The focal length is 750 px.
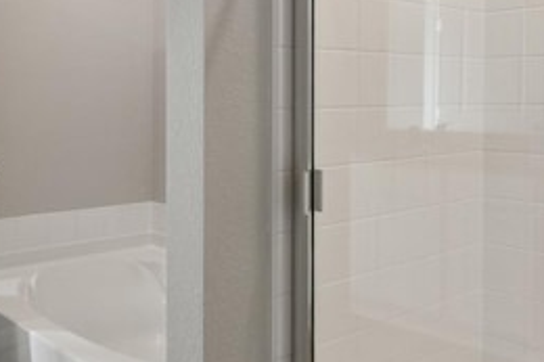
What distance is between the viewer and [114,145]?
350cm

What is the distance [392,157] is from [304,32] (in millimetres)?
467

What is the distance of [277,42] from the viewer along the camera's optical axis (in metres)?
1.70

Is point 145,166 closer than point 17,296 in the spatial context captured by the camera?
No

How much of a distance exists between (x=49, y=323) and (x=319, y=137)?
4.28 feet

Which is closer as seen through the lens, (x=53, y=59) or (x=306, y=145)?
(x=306, y=145)

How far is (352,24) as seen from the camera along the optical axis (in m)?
1.85

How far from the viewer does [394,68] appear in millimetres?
2004

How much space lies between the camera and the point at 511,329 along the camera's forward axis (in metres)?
2.32

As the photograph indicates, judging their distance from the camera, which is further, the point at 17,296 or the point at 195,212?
the point at 17,296

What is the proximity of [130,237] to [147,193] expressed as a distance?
239mm

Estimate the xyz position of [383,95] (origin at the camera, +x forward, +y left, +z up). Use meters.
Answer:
(1.97, -0.27, 0.21)

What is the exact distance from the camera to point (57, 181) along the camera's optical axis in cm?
327

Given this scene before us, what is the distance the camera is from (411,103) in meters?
2.07

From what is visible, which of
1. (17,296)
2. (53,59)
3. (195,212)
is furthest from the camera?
(53,59)

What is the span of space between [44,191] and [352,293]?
1807mm

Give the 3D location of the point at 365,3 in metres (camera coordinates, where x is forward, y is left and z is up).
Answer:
(1.90, -0.21, 0.42)

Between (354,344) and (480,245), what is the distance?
594mm

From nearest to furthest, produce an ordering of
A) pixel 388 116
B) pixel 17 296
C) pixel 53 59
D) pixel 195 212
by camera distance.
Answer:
1. pixel 195 212
2. pixel 388 116
3. pixel 17 296
4. pixel 53 59

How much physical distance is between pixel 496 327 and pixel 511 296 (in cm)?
11

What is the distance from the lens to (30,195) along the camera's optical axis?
317 cm

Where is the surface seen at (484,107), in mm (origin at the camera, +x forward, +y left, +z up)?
(2293, -586, 202)

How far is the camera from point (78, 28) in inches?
132
